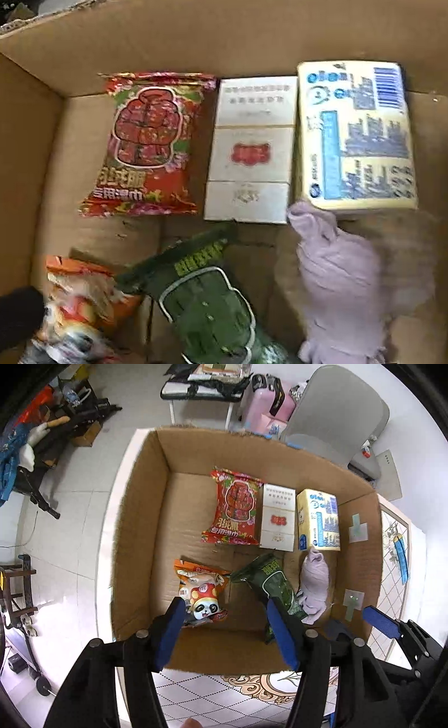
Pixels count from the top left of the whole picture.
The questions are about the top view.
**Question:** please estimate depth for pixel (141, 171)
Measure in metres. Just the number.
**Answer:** 0.262

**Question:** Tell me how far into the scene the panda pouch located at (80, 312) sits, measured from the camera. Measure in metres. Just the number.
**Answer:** 0.228

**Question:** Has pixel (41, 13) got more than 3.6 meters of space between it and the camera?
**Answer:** no

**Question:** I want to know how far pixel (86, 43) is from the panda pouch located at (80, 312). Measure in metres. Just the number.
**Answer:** 0.180

